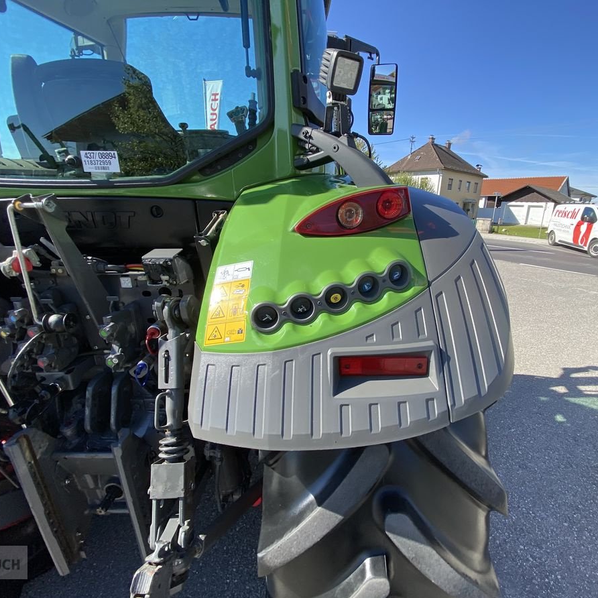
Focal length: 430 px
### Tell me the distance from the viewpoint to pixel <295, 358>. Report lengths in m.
0.830 m

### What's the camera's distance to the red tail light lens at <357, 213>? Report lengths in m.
0.977 m

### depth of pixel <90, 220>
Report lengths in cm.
127.5 cm

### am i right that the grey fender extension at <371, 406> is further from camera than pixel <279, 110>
No

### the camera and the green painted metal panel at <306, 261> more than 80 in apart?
No

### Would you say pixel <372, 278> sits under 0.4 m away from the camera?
No

